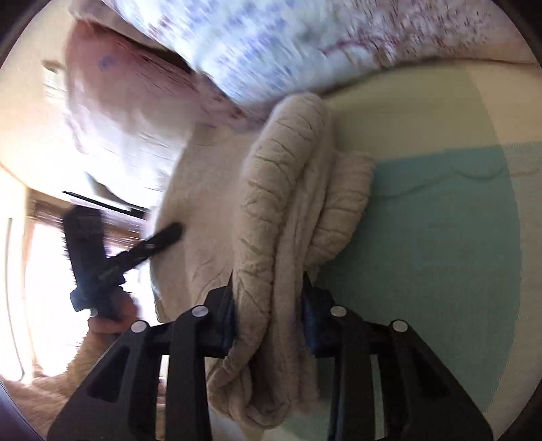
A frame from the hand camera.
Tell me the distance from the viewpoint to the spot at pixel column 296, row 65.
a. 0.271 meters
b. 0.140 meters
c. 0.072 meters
b.
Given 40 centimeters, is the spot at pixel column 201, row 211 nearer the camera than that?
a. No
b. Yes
b.
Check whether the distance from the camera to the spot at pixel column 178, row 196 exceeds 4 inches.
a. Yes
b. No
a.
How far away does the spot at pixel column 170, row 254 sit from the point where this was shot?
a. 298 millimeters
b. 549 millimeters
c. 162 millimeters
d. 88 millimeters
c.
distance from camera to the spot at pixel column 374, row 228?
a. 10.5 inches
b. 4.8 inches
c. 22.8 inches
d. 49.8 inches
b.
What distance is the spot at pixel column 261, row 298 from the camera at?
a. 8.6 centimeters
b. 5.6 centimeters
a.
